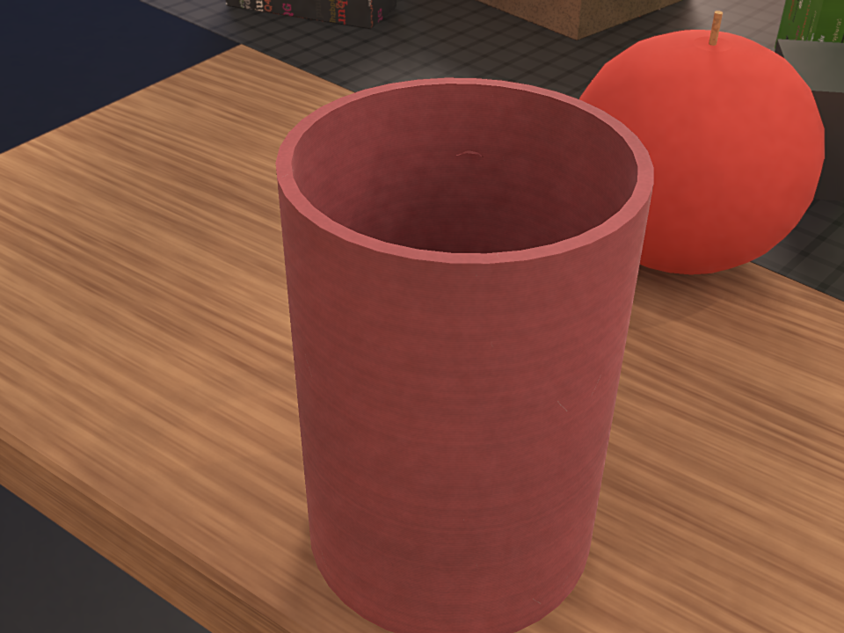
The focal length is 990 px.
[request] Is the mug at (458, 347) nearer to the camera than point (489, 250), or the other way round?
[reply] The mug at (458, 347).
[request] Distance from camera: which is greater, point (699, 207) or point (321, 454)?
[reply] Point (699, 207).
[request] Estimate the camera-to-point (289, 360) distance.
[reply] 31.0 cm.
